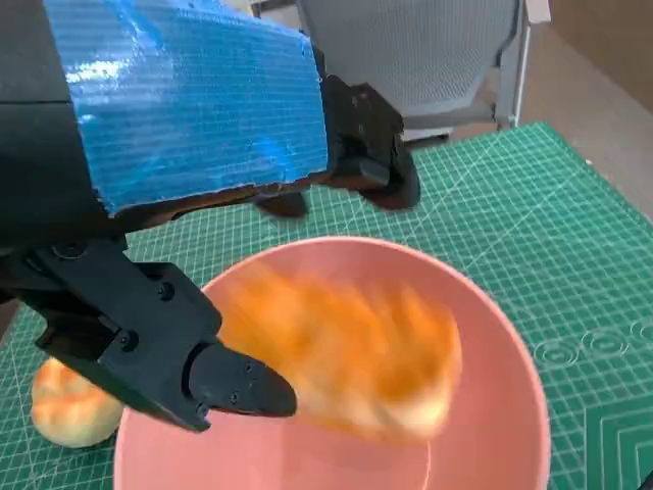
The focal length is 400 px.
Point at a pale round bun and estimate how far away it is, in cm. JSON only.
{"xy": [73, 413], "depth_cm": 26.7}
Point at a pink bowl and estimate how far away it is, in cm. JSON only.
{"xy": [493, 444], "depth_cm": 20.1}
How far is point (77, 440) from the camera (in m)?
0.265
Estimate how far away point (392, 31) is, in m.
0.829
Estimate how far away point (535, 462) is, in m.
0.171
